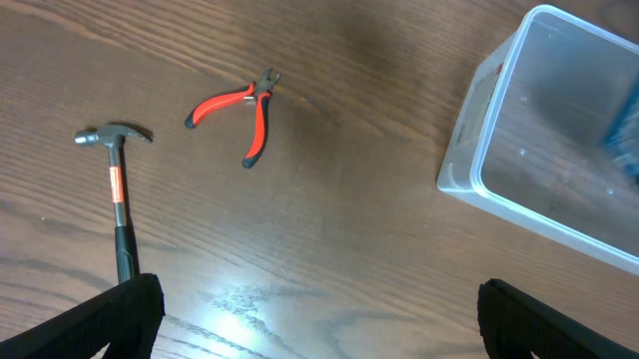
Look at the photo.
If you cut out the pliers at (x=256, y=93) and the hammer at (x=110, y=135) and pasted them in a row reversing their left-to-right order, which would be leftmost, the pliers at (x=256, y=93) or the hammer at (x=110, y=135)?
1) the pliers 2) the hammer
1) the pliers
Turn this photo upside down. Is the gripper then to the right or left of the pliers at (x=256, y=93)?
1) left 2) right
1) left
